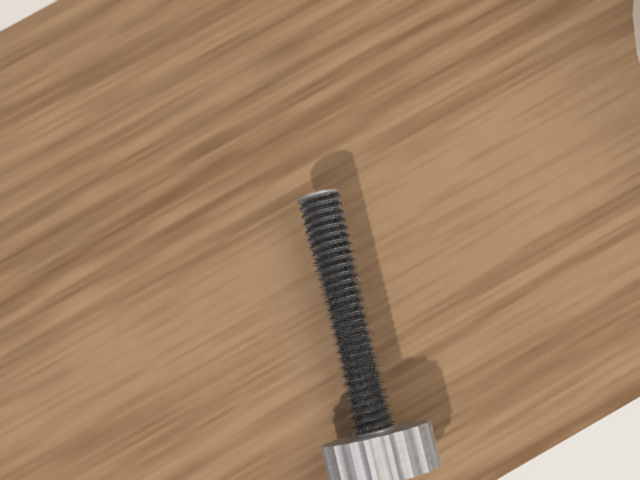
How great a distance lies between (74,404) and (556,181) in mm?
191

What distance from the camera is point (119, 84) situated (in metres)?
0.42

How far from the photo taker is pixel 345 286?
38.9cm

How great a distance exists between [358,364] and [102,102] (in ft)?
0.44

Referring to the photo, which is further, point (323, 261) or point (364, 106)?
point (364, 106)

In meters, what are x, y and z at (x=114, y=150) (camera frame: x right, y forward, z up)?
(-0.075, 0.419, 0.033)

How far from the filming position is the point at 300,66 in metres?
0.42

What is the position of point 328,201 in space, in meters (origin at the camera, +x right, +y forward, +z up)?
(0.003, 0.395, 0.013)

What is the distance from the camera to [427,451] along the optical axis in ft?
1.25

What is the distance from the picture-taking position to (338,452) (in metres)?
0.38

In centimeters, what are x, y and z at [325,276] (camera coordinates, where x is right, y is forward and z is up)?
(0.2, 39.0, -1.2)

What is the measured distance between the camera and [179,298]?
1.359 feet

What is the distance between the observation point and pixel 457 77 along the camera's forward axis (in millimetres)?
423

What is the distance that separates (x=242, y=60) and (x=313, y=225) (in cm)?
7.2

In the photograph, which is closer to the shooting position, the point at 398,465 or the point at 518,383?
the point at 398,465

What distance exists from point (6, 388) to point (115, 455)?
46 mm

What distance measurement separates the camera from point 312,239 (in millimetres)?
396

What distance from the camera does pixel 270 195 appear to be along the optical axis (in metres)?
0.42

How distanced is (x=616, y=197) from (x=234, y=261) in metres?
0.14

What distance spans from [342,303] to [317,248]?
0.068 feet

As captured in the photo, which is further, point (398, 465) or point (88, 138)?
point (88, 138)
